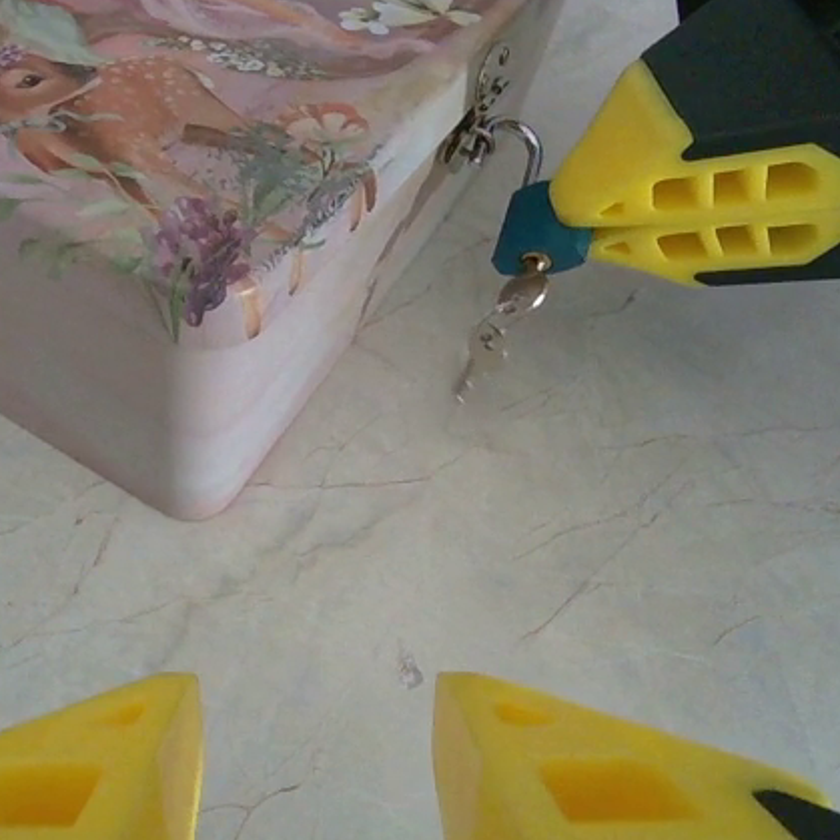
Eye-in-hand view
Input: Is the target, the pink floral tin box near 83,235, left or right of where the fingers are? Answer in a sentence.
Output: Compared with the jaws, the pink floral tin box near 83,235 is off to the left.
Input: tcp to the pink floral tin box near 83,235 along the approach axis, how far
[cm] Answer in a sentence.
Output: For the fingertips to be even with the pink floral tin box near 83,235, the arm must advance 7.3 cm.
